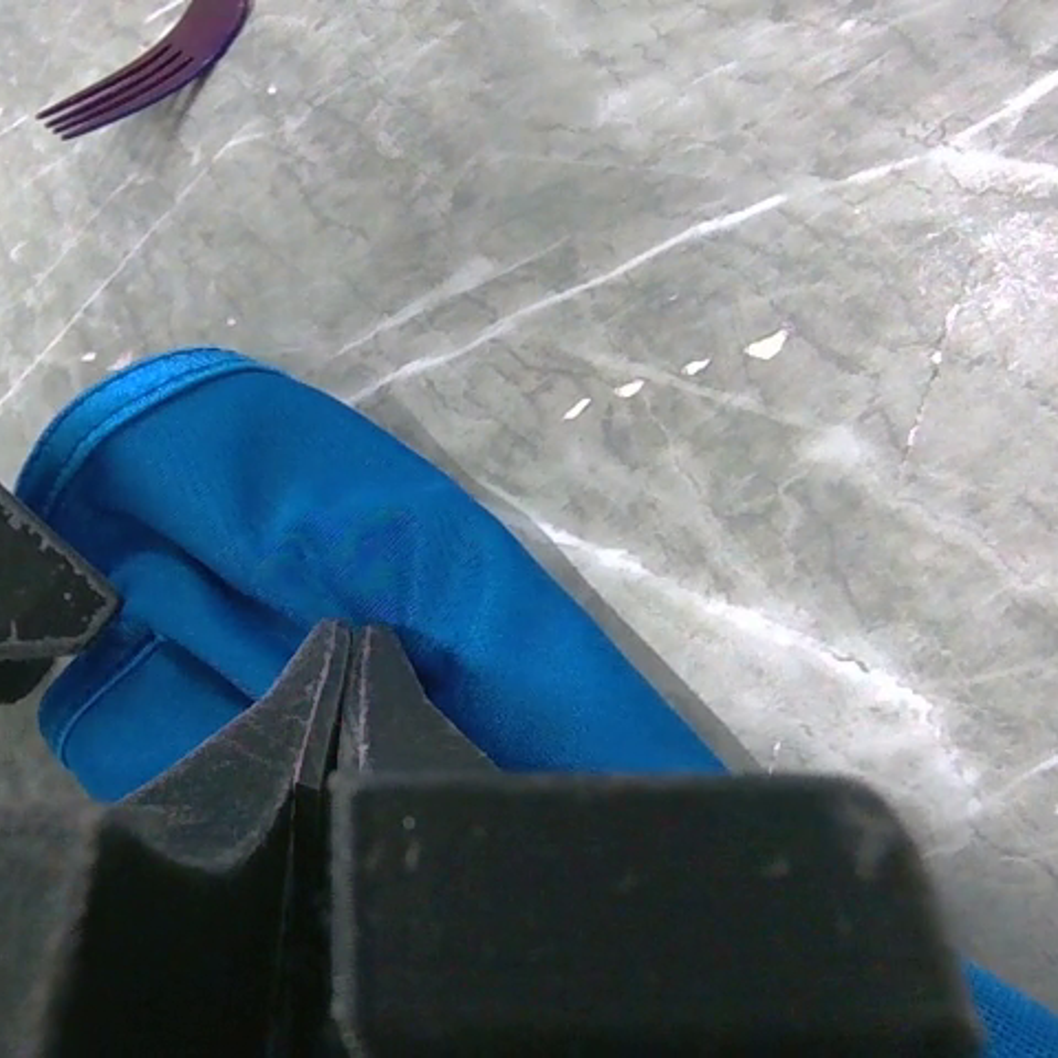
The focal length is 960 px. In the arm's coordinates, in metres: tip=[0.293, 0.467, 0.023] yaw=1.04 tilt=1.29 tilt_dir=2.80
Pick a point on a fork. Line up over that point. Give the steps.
Fork: pixel (153, 73)
Where the gripper would land: (402, 659)
Offset right in the picture ≈ -0.068 m
Offset up in the picture ≈ 0.155 m
Picture right, in the arm's axes = (cos(yaw), sin(yaw)) = (cos(1.04), sin(1.04)) = (0.506, 0.862)
Picture up, in the arm's axes = (-sin(yaw), cos(yaw)) = (-0.862, 0.506)
Move = offset right * picture right + offset up * picture up = -0.068 * (0.506, 0.862) + 0.155 * (-0.862, 0.506) = (-0.168, 0.020) m
New position = tip + move = (0.293, 0.467) + (-0.168, 0.020) = (0.125, 0.487) m
Length of the move = sqrt((-0.168)^2 + 0.020^2) = 0.169 m
Lined up to begin with (within 0.02 m)? 0.169 >= 0.02, so no
